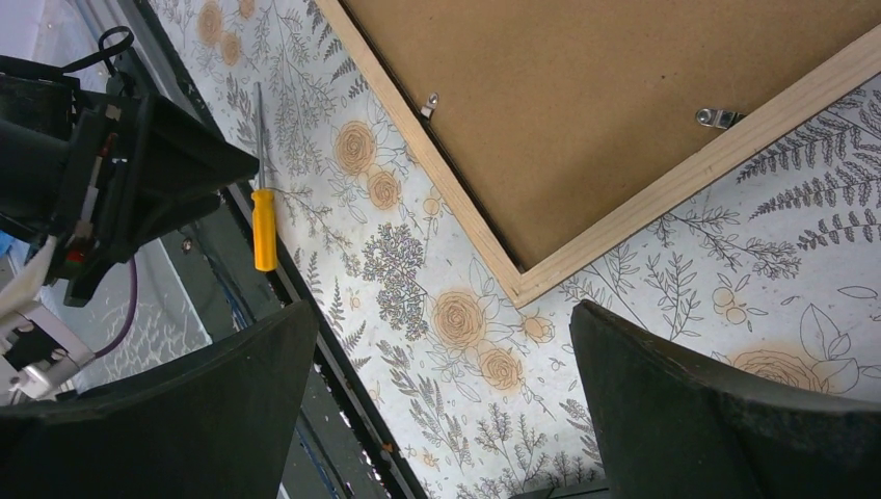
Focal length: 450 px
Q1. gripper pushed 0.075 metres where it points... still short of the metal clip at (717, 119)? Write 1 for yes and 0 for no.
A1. 1

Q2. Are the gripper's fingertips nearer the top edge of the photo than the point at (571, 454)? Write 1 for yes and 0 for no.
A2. 1

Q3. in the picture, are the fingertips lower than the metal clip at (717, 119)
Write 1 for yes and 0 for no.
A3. 1

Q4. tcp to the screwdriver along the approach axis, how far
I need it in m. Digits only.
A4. 0.187

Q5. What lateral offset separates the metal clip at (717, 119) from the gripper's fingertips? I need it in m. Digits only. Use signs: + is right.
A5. 0.124

